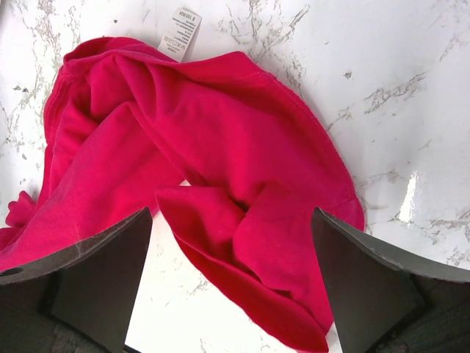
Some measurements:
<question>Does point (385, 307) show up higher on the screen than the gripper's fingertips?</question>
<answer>no</answer>
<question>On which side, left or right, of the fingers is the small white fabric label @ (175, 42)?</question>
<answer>left</answer>
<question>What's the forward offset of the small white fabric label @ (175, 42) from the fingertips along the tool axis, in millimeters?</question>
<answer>around 182 mm</answer>
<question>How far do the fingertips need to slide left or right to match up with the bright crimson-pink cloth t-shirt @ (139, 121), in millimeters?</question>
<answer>left by 74 mm</answer>
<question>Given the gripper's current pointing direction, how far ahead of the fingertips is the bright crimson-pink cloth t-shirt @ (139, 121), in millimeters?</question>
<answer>around 107 mm</answer>
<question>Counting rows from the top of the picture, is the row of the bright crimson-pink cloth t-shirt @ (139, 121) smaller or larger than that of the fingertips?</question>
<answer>smaller</answer>
